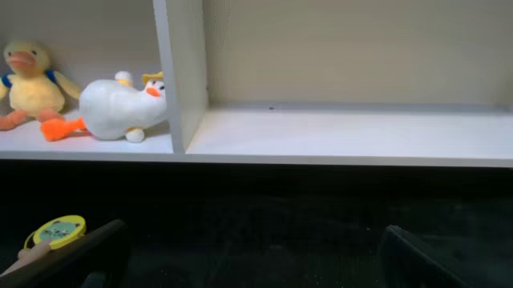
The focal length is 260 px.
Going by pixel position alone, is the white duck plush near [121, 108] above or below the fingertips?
above
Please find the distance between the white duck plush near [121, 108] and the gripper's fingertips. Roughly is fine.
10 inches
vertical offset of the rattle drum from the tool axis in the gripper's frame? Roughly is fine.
down by 6 inches
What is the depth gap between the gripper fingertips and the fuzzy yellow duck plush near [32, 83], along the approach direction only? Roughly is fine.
11 inches
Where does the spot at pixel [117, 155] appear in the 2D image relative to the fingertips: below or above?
above
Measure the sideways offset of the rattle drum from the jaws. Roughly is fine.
left by 9 inches
